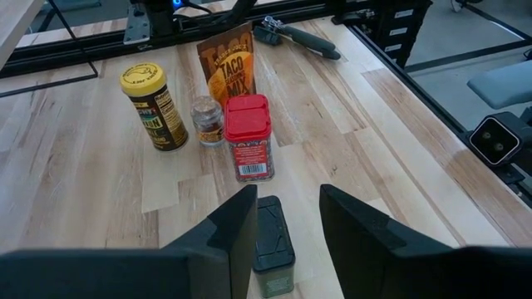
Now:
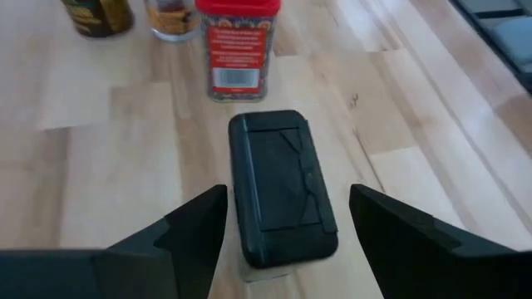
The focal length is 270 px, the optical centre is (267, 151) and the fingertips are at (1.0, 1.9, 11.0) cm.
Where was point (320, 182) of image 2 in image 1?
[285, 231]
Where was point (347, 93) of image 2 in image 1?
[328, 165]
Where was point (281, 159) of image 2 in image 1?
[268, 221]
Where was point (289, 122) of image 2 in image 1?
[271, 202]
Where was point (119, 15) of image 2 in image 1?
[180, 136]
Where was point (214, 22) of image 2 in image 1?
[235, 145]
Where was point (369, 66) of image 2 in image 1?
[344, 144]
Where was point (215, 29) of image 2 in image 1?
[236, 148]
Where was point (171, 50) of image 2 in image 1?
[212, 152]
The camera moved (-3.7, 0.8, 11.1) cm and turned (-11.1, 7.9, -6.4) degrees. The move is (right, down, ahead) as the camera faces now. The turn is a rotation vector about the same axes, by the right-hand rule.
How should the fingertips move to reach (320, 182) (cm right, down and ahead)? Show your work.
Match in image 1: (285, 231)
Lens distortion: small
Corrected for the turn = (285, 231) rotated by (11.1, -7.9, 6.4) degrees = (242, 176)
Parallax in x = 242 − 320 = -78 px
Pixels from centre = 242 − 267 = -25 px
Depth = (focal length × move right − pixels from centre × move ahead) / parallax = (270 × (-3.7) − (-25) × 11.1) / (-78) = (-999 − (-277.5)) / (-78) = -721.5 / (-78) = 9.2 cm
Right of the camera = (x − centre x) × depth / focal length = (320 − 267) × 9.2 / 270 = 1.8 cm
Down from the camera = (y − centre y) × depth / focal length = (182 − 151) × 9.2 / 270 = 1.1 cm
Offset = (right, down, depth) − fingertips = (1.8, 1.1, 9.2) − (1.0, 1.9, 11.0) = (0.8, -0.8, -1.8) cm
Between the fingers? maybe
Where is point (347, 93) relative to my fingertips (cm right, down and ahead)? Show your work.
Match in image 1: (328, 165)
Lens distortion: small
Corrected for the turn = (328, 165) rotated by (11.1, -7.9, 6.4) degrees = (291, 117)
Parallax in x = 291 − 347 = -56 px
Pixels from centre = 291 − 267 = 24 px
Depth = (focal length × move right − pixels from centre × move ahead) / parallax = (270 × (-3.7) − 24 × 11.1) / (-56) = (-999 − 266.4) / (-56) = -1265.4 / (-56) = 22.6 cm
Right of the camera = (x − centre x) × depth / focal length = (347 − 267) × 22.6 / 270 = 6.7 cm
Down from the camera = (y − centre y) × depth / focal length = (93 − 151) × 22.6 / 270 = -4.9 cm
Offset = (right, down, depth) − fingertips = (6.7, -4.9, 22.6) − (1.0, 1.9, 11.0) = (5.7, -6.8, 11.6) cm
Between the fingers? no
